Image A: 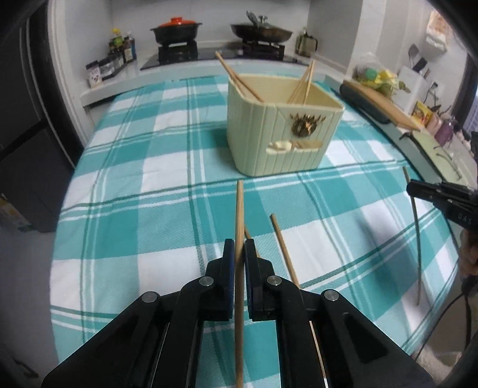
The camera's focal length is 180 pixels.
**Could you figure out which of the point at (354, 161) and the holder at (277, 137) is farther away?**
The point at (354, 161)

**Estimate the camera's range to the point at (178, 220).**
Around 0.232 m

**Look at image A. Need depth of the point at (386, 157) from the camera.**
Around 0.365 m

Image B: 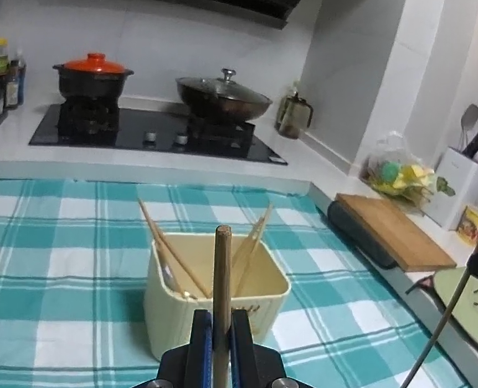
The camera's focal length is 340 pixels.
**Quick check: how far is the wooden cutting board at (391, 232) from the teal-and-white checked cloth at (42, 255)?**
Around 0.740 m

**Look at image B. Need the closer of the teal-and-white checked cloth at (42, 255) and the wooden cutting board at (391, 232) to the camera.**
The teal-and-white checked cloth

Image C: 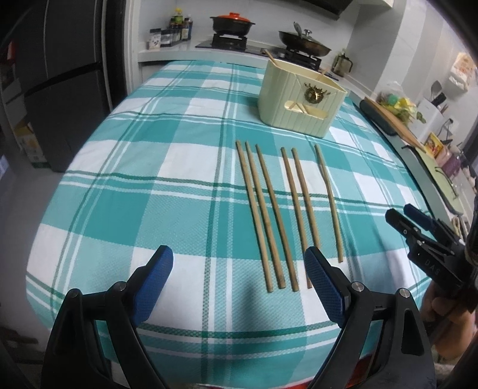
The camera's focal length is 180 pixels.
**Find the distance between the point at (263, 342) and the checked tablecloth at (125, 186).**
Around 0.236 m

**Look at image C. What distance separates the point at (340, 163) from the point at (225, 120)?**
Around 0.242 m

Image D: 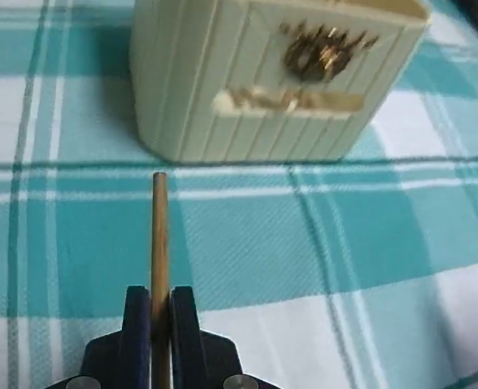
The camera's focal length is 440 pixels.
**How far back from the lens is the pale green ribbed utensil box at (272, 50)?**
Around 0.210 m

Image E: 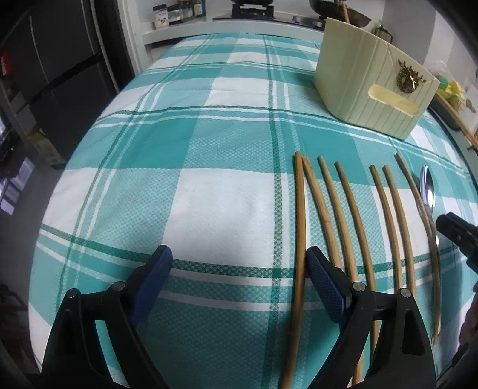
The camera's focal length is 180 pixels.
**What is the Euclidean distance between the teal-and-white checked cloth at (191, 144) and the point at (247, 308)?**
Around 0.143 m

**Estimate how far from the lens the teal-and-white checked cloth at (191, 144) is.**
Around 0.164 m

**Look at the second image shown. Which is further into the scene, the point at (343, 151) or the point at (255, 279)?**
The point at (343, 151)

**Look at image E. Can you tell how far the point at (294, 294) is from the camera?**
Around 0.101 m

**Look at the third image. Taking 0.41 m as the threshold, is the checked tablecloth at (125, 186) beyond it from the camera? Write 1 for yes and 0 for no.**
0

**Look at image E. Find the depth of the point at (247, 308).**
Around 0.098 m

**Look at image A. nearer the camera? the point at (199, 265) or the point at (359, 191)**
The point at (199, 265)

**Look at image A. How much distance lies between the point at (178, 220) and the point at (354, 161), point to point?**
Around 0.360 m

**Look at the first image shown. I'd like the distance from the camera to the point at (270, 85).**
Around 0.275 m

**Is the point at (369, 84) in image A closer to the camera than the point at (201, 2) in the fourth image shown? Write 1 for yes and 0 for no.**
0

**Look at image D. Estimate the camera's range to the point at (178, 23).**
Around 0.194 m

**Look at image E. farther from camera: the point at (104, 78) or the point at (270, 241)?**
The point at (104, 78)

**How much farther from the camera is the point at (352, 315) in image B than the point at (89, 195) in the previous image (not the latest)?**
0.329 m

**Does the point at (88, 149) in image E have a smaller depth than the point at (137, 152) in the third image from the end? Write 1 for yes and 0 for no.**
1

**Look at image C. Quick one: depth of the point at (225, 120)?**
Around 0.334 m

